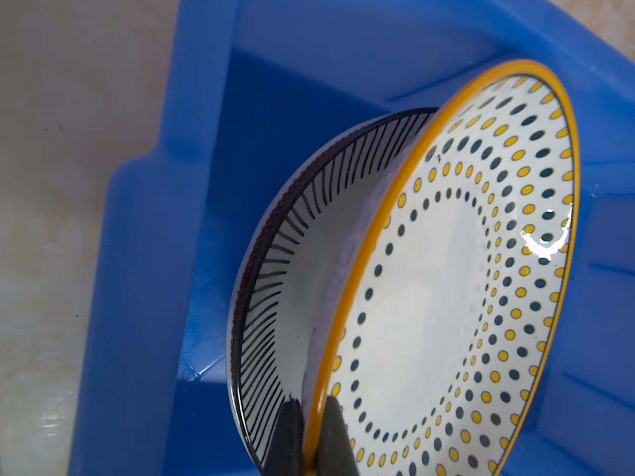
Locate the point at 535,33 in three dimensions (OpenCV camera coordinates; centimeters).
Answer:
(7.3, -6.4, 11.1)

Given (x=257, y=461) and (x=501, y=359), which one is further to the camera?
(x=501, y=359)

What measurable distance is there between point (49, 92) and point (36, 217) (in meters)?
0.050

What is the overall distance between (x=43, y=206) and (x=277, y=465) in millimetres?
141

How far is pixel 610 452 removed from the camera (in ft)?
0.869

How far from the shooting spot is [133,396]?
0.228 ft

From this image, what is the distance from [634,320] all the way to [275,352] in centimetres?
30.3

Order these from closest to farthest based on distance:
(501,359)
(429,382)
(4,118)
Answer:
(4,118) → (429,382) → (501,359)

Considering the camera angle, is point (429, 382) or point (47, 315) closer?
point (47, 315)

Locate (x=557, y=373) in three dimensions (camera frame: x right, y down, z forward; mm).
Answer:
(222, 118, 305)

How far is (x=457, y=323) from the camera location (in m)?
0.190

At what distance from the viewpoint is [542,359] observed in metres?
0.204

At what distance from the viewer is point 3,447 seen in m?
0.138

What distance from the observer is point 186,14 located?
6.5 centimetres

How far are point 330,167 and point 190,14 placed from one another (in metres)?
0.074

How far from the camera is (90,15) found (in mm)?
131

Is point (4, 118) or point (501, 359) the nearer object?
point (4, 118)

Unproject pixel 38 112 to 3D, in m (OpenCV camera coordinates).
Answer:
(-0.117, -0.049, 0.128)

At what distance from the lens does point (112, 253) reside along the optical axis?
2.53 inches

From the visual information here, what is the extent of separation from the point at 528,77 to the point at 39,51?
19.2cm

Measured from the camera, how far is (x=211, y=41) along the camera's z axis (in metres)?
0.068

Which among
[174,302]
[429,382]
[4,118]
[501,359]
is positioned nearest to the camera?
[174,302]

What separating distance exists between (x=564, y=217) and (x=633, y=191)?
0.143 meters
